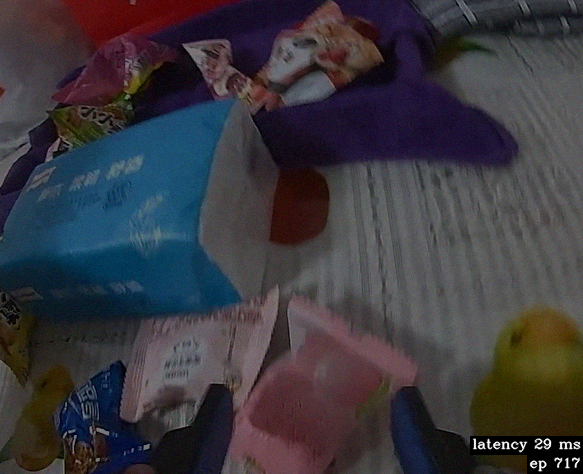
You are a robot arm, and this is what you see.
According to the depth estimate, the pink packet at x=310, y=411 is 4.8in from the camera.
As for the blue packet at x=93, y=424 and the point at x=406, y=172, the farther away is the point at x=406, y=172.
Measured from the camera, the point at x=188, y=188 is 6.2in away.
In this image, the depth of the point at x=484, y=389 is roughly 5.1in.
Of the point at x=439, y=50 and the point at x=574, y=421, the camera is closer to the point at x=574, y=421.
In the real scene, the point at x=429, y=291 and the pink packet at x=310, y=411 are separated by 2.9in, point to point.
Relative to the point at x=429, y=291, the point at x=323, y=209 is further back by 1.7in.
